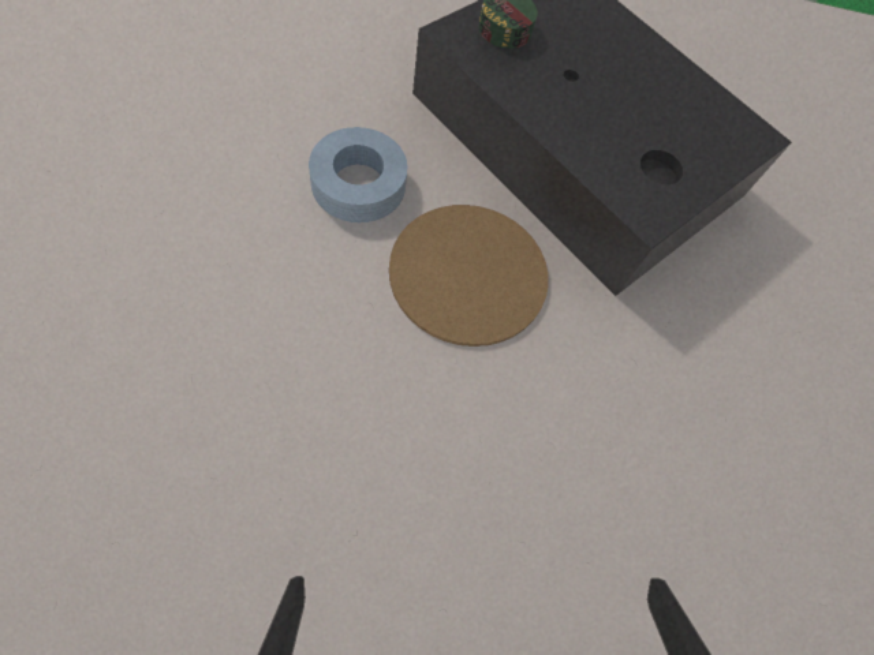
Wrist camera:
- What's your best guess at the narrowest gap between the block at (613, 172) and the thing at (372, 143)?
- roughly 4.9 centimetres
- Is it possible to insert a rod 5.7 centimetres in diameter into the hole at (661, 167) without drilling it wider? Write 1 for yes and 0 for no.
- 0
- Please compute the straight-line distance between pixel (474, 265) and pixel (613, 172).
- roughly 9.8 centimetres
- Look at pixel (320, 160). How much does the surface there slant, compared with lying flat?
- roughly 0 deg
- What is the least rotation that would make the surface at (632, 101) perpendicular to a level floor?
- roughly 90 deg
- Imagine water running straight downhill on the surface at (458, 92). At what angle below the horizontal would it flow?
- roughly 90 deg
